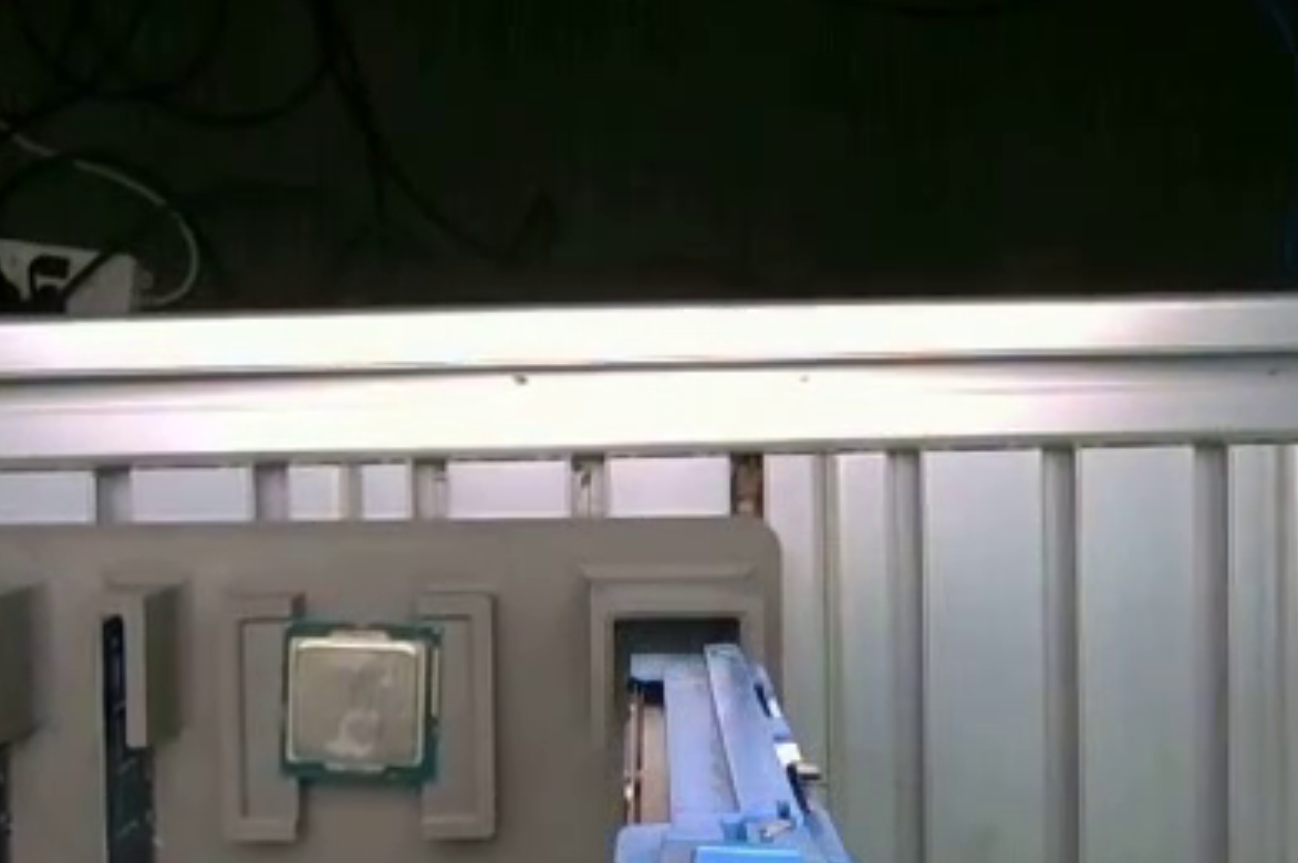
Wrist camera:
Would a robot be mistaken if it reported that the processor chip at [356, 702] appears right of the disk in the camera image?
Answer:
yes
If you stood where the camera is, facing the same way, which way, right or left, would you turn your head to look straight at the processor chip at [356, 702]?
Answer:
left
In a depth map where nearer surfaces are rendered brighter, which of the processor chip at [356, 702] or the disk would appear darker?
Answer:
the processor chip
